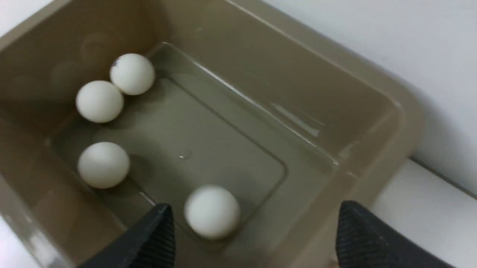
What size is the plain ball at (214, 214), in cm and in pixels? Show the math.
Physical size: about 4.5 cm
Edges: (192, 192), (232, 232)
Size in pixels = sqrt((232 - 192)^2 + (232 - 192)^2) = 57 px
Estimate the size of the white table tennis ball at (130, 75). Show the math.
Physical size: about 4.0 cm
Edges: (119, 88), (147, 58)
Size in pixels = sqrt((147 - 119)^2 + (88 - 58)^2) = 41 px
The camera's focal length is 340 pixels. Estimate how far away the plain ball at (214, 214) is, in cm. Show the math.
Depth = focal length * physical size / size in pixels = 340 * 4.5 / 57 = 26.8 cm
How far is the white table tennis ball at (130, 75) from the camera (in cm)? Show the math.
Depth = focal length * physical size / size in pixels = 340 * 4.0 / 41 = 33.2 cm
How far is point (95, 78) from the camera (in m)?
0.347
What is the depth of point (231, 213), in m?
0.268
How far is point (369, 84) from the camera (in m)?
0.232
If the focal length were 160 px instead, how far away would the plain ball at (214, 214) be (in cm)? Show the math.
Depth = focal length * physical size / size in pixels = 160 * 4.5 / 57 = 12.6 cm
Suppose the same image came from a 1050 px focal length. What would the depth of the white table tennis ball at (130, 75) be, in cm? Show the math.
Depth = focal length * physical size / size in pixels = 1050 * 4.0 / 41 = 102.4 cm
